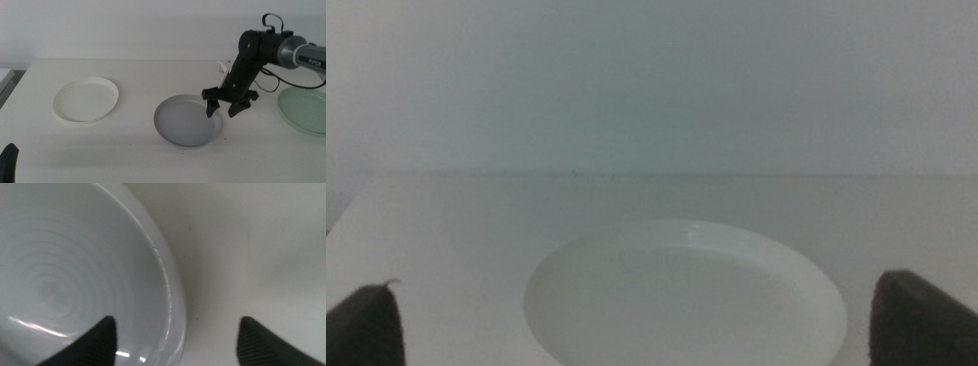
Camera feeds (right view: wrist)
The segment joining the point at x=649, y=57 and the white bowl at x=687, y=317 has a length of 236 millimeters.
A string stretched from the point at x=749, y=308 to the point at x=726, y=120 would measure 208 millimeters.
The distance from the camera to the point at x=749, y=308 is 481 millimeters.
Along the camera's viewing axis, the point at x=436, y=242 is 551 millimeters out.
